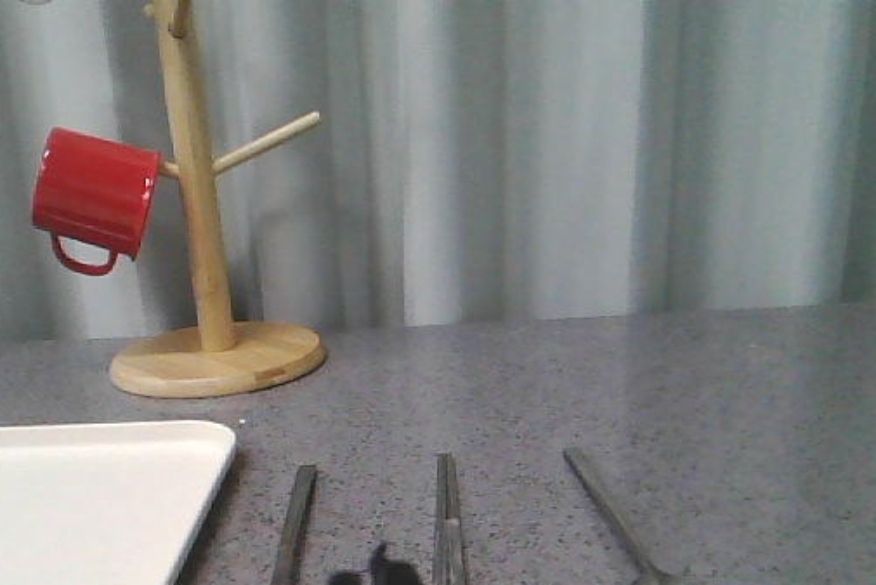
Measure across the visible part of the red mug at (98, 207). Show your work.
Physical size: about 6.8 cm
Endpoints: (33, 191), (146, 219)
Apparent size = sqrt((146 - 33)^2 + (219 - 191)^2) = 116 px
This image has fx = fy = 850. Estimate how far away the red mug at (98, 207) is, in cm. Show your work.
Distance = focal length * physical size / apparent size = 850 * 6.8 / 116 = 49.8 cm
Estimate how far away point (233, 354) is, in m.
0.585
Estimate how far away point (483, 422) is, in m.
0.474
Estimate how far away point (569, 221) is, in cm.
65.0
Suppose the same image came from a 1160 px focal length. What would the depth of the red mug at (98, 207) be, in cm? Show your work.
Distance = focal length * physical size / apparent size = 1160 * 6.8 / 116 = 68.0 cm
